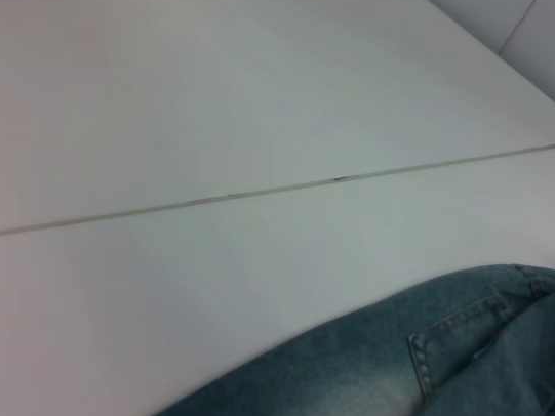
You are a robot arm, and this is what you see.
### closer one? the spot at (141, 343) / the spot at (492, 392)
spot at (141, 343)

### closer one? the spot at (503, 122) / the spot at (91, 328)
spot at (91, 328)

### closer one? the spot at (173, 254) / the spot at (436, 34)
spot at (173, 254)

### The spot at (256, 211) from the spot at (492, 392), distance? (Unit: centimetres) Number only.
19.1

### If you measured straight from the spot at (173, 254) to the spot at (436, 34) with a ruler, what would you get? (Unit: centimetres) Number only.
62.9

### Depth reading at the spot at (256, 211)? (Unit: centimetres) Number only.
44.1

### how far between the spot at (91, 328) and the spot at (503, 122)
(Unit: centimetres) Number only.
56.8

